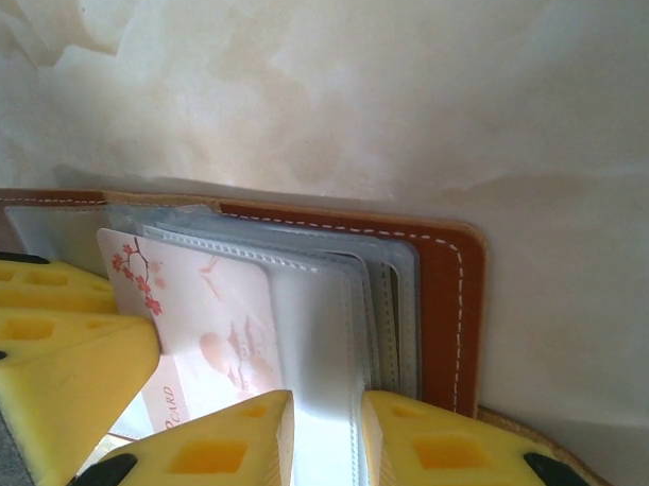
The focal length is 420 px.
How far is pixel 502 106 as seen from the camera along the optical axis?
0.06 metres

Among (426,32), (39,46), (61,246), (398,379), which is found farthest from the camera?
(61,246)

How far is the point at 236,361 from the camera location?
0.10 meters

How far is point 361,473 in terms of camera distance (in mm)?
96

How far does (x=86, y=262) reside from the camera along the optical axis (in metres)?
0.13

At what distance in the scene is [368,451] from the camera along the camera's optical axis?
0.293ft

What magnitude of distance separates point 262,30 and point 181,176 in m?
0.04

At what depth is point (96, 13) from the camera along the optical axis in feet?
0.31

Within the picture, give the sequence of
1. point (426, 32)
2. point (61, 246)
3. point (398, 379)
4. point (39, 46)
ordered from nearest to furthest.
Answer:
point (426, 32), point (398, 379), point (39, 46), point (61, 246)

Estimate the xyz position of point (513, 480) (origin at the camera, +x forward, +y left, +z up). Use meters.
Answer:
(0.056, -0.026, -0.033)

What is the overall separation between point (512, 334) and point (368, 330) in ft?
0.09

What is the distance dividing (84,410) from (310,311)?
5.8 cm

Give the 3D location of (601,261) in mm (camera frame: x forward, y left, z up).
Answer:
(63, -42, -3)

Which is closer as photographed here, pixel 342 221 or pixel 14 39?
pixel 342 221

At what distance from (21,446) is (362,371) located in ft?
0.23

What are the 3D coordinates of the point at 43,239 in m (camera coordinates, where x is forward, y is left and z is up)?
(0.132, 0.089, 0.001)

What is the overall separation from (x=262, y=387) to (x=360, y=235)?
4.7 centimetres

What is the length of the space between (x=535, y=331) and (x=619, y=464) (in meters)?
0.03

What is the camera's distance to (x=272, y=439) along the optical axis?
0.07m

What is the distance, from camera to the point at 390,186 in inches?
2.97

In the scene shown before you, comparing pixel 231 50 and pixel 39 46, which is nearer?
pixel 231 50

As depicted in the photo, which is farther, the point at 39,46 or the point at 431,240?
the point at 39,46

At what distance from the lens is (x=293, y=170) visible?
0.09 m
